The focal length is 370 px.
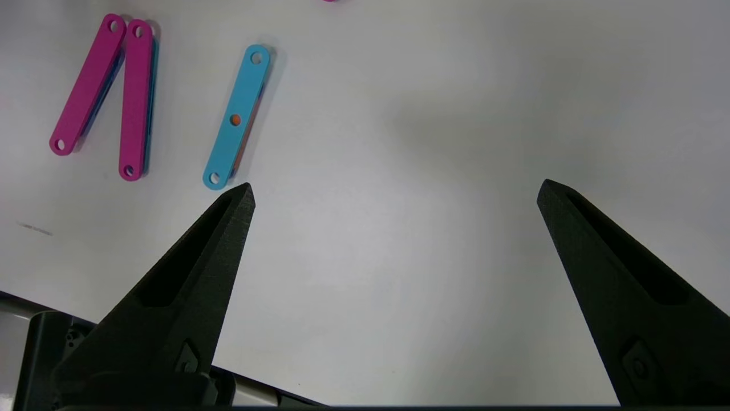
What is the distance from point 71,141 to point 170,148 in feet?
0.276

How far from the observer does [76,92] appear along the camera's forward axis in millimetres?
307

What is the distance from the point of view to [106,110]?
1.047ft

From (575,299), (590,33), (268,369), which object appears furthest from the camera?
(268,369)

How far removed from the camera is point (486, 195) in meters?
0.289

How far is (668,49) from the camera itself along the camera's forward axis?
261 mm

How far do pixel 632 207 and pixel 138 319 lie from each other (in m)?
0.318

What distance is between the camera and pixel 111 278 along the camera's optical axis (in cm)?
34.5

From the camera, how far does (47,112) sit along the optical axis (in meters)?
0.326

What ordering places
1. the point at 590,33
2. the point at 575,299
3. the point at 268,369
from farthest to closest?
the point at 268,369
the point at 575,299
the point at 590,33

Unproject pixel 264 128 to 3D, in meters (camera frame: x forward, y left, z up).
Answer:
(0.304, 0.084, 0.067)

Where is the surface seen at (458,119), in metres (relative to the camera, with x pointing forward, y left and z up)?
(0.284, -0.069, 0.070)

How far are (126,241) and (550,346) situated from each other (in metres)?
0.379

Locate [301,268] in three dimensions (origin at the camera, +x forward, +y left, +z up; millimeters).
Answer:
(318, 56, -49)

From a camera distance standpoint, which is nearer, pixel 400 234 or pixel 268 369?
pixel 400 234

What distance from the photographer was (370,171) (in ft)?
0.976

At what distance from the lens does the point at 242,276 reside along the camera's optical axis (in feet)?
1.071

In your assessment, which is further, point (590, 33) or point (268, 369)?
point (268, 369)

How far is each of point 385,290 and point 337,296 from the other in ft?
0.136

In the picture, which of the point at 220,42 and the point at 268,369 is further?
the point at 268,369

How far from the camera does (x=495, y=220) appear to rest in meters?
0.291

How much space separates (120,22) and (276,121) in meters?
0.146

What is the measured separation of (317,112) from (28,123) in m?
0.266
